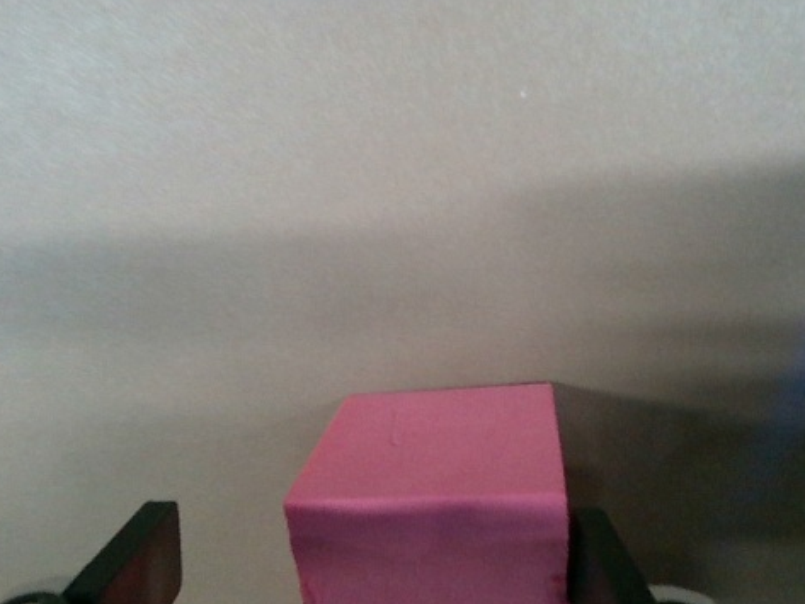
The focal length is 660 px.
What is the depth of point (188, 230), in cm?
18.7
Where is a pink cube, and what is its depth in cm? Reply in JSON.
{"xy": [424, 506], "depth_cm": 13.5}
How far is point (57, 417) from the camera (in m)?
0.206
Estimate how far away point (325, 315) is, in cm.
18.8
